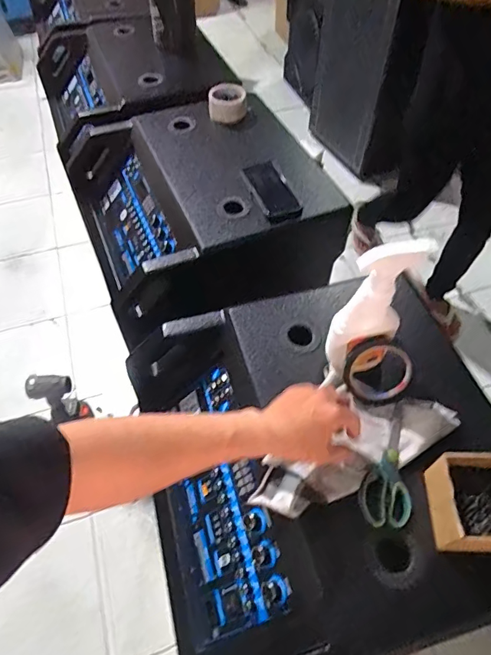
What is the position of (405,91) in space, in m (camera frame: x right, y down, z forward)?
(0.704, -1.040, 1.997)

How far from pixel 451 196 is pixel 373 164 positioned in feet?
1.589

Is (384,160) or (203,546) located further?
(384,160)

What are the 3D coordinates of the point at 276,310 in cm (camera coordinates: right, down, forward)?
(5.2, -2.9, 75.3)

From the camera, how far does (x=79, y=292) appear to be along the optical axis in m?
1.855

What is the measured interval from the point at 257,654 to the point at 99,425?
13.39 inches

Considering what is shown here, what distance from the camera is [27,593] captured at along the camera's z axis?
1.235 metres

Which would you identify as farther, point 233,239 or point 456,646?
point 456,646

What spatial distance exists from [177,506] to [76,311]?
1.289 meters

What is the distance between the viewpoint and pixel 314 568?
57.0cm

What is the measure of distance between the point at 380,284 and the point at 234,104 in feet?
2.483

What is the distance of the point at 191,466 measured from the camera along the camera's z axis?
46.4cm

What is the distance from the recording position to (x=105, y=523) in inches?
51.87

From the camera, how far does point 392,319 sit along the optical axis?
619 mm

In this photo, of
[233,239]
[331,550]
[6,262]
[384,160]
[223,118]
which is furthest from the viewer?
[384,160]

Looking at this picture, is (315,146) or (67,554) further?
(315,146)

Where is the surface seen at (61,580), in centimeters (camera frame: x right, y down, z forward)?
(-51.3, 70.8, 126.4)

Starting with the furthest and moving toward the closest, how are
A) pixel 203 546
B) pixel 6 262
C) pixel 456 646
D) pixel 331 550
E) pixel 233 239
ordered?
pixel 6 262 > pixel 456 646 > pixel 233 239 > pixel 203 546 > pixel 331 550

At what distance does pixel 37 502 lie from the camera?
311 mm

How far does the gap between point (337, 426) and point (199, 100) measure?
952 mm

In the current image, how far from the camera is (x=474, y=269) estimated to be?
203.0 centimetres

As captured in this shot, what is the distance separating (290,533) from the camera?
1.965ft

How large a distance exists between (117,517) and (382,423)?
99.4cm
